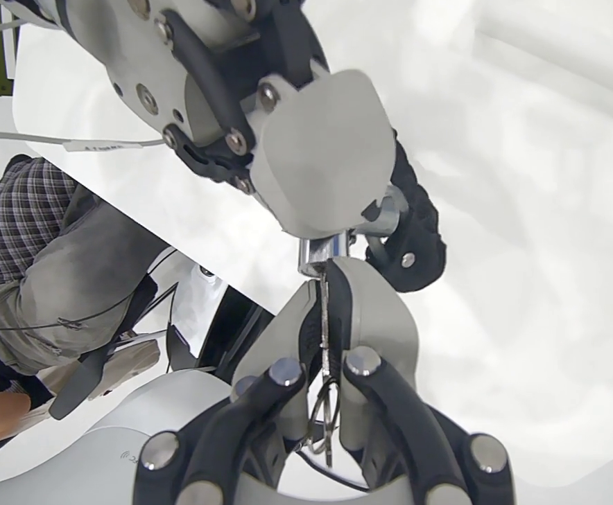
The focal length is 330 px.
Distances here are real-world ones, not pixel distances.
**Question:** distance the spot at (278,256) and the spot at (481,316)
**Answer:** 26.8 cm

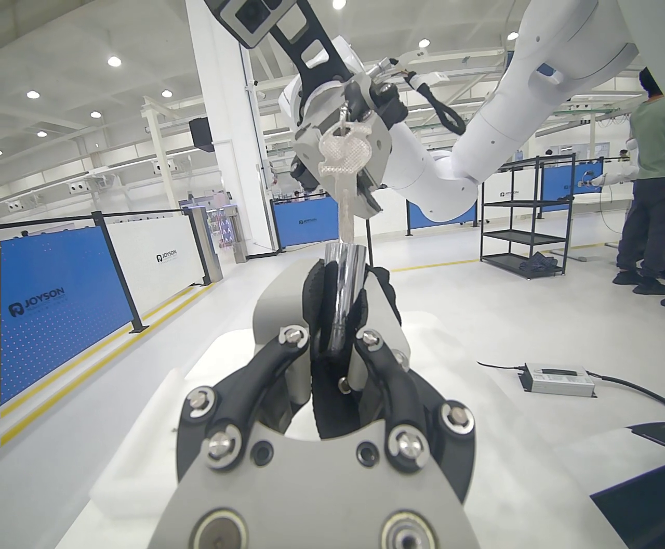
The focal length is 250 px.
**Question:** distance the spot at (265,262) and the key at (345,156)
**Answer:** 482.8 cm

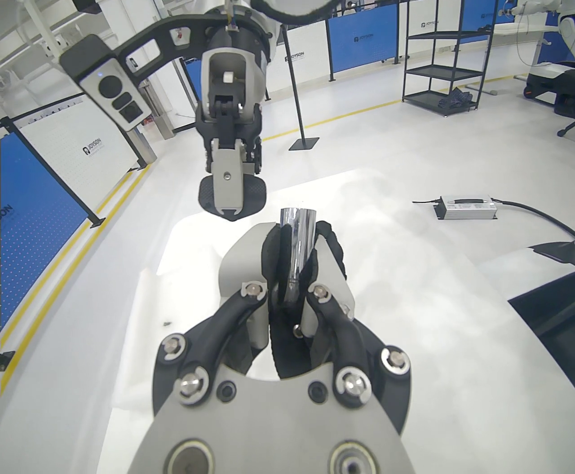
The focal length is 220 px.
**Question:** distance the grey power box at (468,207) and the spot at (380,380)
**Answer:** 148.2 cm

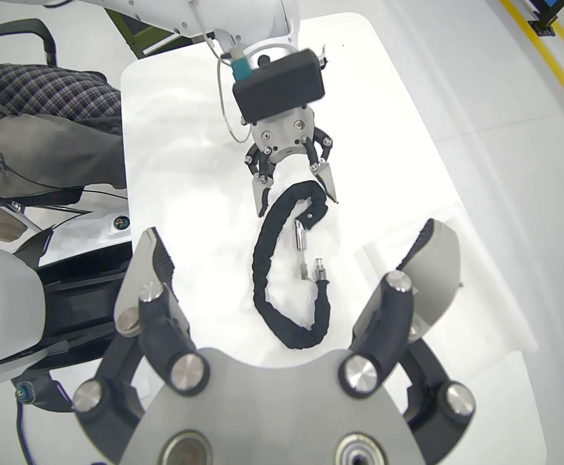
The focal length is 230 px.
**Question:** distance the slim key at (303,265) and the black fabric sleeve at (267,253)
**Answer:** 6.5 cm

